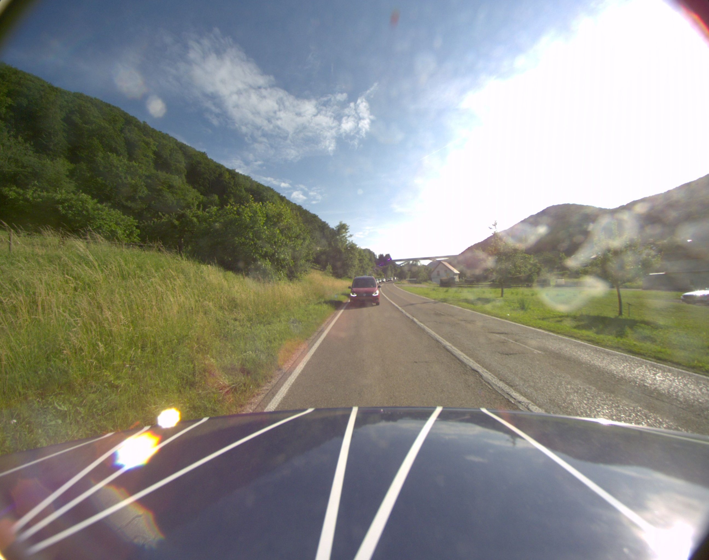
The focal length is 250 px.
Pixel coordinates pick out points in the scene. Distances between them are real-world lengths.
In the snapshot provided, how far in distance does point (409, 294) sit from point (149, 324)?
70.0ft

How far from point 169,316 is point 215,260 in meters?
11.5

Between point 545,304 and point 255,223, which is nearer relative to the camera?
point 255,223

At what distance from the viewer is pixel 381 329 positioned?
8.27 m

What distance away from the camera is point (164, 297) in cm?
731

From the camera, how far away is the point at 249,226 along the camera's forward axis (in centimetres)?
1589

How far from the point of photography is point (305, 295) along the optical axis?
16.0 m

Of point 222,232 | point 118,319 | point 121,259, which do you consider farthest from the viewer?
point 222,232

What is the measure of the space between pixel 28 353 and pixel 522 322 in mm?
11706

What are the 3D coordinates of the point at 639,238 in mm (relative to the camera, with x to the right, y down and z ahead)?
(13299, -2083, 11667)

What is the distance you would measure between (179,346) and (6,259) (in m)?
5.31

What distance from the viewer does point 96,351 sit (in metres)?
3.81

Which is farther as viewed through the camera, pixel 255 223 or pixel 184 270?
pixel 255 223

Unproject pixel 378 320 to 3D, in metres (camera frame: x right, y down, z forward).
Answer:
(0.92, 1.51, 9.96)

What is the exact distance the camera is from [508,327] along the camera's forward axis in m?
7.76

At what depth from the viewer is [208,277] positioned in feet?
35.8

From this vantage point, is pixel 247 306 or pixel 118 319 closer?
pixel 118 319

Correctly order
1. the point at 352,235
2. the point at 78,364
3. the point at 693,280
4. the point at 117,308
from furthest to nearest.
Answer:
the point at 352,235 > the point at 693,280 > the point at 117,308 > the point at 78,364

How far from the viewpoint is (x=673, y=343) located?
655 cm

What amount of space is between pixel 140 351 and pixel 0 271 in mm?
3513

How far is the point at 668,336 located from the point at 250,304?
518 inches

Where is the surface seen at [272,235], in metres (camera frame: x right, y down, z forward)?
(-6.05, -3.41, 18.10)

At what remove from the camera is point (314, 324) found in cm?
904
